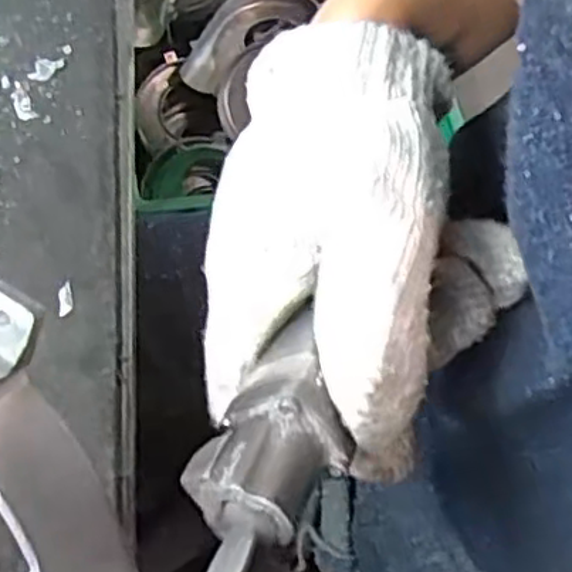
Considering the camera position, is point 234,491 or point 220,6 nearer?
point 234,491

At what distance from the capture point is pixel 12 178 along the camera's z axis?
0.350 meters

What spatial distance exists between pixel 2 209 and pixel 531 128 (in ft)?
0.770

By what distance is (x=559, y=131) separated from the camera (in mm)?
176

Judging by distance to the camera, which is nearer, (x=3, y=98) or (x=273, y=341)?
(x=273, y=341)

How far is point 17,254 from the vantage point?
33.3cm

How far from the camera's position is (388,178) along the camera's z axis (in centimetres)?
22.6

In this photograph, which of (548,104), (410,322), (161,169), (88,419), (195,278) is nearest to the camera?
(548,104)

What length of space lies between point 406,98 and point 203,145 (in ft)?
2.629

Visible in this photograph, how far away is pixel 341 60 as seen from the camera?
245mm

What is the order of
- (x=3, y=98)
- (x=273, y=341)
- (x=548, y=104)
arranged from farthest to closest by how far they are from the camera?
(x=3, y=98)
(x=273, y=341)
(x=548, y=104)

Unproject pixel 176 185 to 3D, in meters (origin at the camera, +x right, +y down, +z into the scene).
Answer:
(-0.143, -0.132, 1.071)

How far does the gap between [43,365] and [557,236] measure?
196mm

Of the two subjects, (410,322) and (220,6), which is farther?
(220,6)

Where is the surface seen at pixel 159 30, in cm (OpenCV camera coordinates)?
(-16.5, -33.4, 105.0)

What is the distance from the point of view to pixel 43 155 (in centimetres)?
35.6

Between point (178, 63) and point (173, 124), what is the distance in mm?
100

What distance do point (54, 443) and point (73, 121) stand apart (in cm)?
22.2

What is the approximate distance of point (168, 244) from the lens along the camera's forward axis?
0.461 metres

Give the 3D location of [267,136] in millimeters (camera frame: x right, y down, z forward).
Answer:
(-6, -48, 262)

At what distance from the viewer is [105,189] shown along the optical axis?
34.9 centimetres

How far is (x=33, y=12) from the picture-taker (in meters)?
0.395
